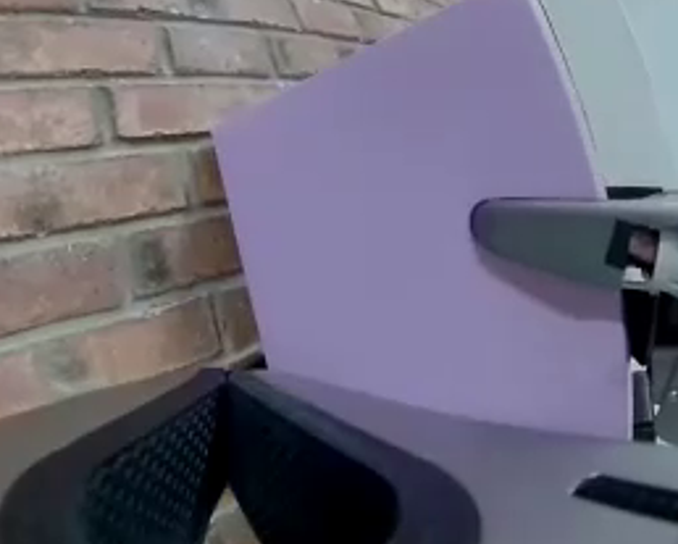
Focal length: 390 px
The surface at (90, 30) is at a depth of 22.6cm.
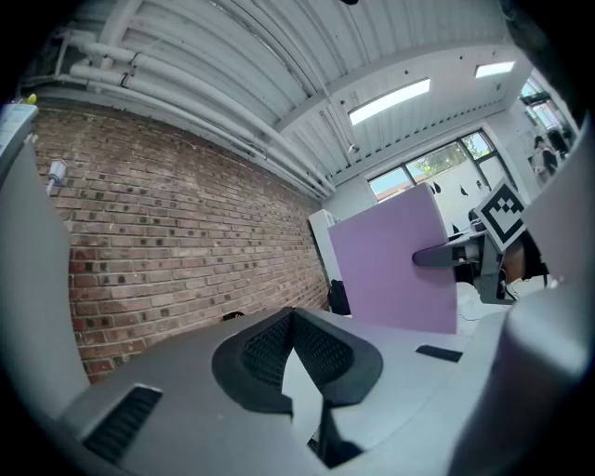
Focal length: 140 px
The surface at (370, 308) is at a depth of 23.4cm.
